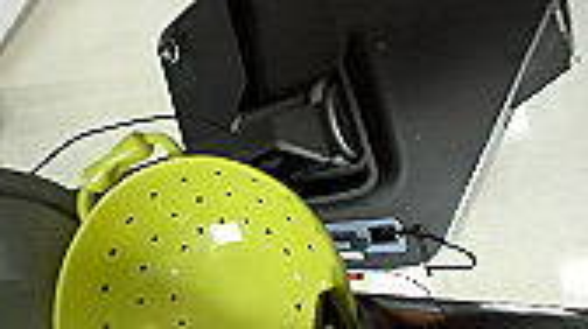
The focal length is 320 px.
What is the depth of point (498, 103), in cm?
35.9
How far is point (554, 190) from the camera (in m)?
0.614
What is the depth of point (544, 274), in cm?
65.9
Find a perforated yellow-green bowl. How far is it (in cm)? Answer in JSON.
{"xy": [204, 253], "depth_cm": 16.7}
